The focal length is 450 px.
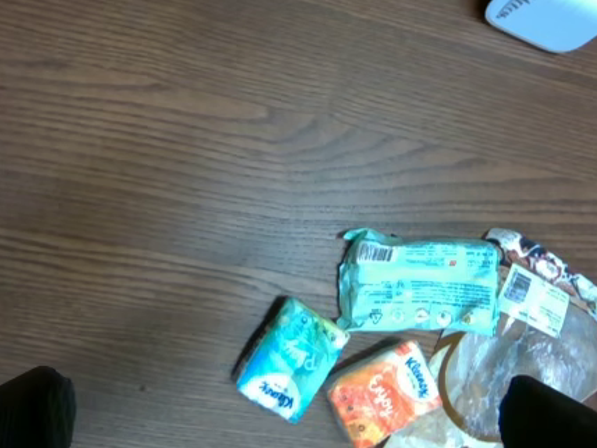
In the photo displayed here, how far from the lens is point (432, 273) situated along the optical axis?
13.25 inches

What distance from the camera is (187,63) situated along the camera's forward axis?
333 millimetres

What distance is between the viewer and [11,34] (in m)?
0.31

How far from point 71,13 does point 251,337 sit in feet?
0.88

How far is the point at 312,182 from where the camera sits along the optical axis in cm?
34.8

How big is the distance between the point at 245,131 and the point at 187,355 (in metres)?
0.17

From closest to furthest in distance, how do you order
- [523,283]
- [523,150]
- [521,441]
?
[521,441]
[523,283]
[523,150]

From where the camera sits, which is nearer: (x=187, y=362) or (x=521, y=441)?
(x=521, y=441)

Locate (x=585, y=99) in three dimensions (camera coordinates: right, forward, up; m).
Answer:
(0.250, 0.404, 0.109)

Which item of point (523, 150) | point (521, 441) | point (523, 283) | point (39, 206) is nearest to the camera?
point (521, 441)

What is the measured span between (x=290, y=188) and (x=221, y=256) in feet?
0.24

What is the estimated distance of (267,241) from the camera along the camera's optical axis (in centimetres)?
33.9

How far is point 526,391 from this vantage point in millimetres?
88

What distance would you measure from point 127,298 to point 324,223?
6.10 inches

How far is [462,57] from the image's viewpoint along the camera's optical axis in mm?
381

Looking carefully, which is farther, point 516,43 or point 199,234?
point 516,43

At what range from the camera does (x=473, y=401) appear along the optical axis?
339 mm

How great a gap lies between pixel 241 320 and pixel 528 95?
30.5 cm

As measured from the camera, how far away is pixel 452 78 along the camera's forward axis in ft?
1.24

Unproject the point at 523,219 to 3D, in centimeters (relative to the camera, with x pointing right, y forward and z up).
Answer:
(18.9, 38.5, 0.4)

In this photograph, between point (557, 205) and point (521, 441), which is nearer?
point (521, 441)

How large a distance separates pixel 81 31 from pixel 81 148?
3.32 inches

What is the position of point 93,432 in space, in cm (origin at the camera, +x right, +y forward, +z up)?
(-14.3, 30.6, -14.6)
